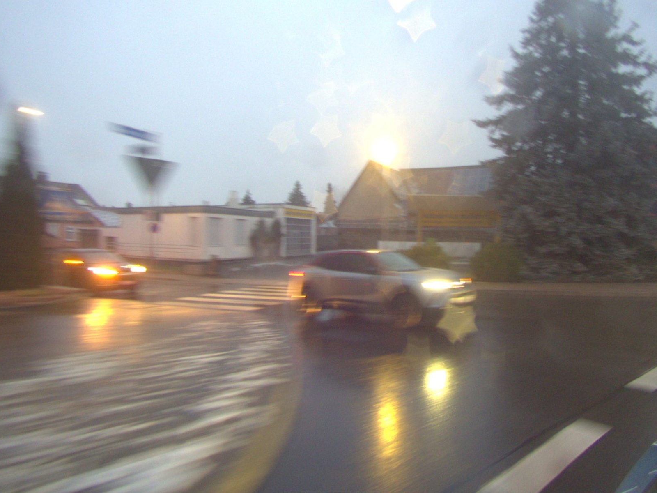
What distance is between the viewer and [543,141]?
16.9 metres

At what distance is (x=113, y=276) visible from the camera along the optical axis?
1483cm

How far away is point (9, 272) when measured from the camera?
8.61m

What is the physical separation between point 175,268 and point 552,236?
63.8 feet

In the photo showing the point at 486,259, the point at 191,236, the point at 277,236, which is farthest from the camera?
the point at 277,236

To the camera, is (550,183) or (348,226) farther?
(348,226)

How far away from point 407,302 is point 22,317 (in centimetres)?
675

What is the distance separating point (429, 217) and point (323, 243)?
16727mm

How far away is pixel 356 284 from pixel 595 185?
12592 millimetres

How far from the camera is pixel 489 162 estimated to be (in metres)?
19.1

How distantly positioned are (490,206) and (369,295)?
20.9 metres

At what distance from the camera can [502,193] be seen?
19581 mm

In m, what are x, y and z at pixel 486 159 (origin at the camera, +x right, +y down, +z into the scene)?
(7.62, -4.02, 19.38)

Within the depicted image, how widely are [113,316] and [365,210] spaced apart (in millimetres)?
37399

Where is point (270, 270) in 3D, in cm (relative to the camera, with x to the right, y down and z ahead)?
(-325, 131, 2312)

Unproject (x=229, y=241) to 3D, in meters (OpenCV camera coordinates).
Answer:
(-6.59, -0.32, 27.32)

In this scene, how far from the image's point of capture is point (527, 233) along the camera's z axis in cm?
1653

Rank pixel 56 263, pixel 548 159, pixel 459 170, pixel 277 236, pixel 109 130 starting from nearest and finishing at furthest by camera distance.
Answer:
pixel 109 130, pixel 56 263, pixel 548 159, pixel 277 236, pixel 459 170

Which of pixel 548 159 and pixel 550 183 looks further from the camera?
pixel 548 159

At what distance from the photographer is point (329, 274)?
899cm

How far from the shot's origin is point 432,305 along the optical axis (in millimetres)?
7392

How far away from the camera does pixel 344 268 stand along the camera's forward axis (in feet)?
28.5

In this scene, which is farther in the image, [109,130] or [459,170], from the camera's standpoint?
[459,170]
